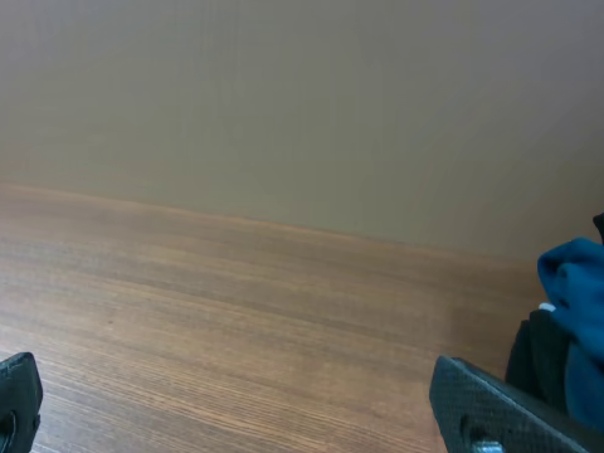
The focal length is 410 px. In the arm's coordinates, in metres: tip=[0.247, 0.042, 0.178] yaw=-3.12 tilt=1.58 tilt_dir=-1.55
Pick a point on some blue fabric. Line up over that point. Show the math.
Blue fabric: at (602, 302)
Spot straight below the gripper: below the image
Offset right in the image ~ 0.259 m
Offset up in the image ~ 0.171 m
Image right, in the arm's axes = (cos(yaw), sin(yaw)) = (cos(-3.12), sin(-3.12)) = (-1.000, -0.022)
Image up, in the arm's axes = (-sin(yaw), cos(yaw)) = (0.022, -1.000)
Move = offset right * image right + offset up * image up = 0.259 * (-1.000, -0.022) + 0.171 * (0.022, -1.000) = (-0.255, -0.177) m
New position = tip + move = (0.247, 0.042) + (-0.255, -0.177) = (-0.008, -0.135) m
Distance to move = sqrt((-0.255)**2 + (-0.177)**2) = 0.310 m
Lined up to begin with (within 0.02 m)? 0.310 >= 0.02, so no
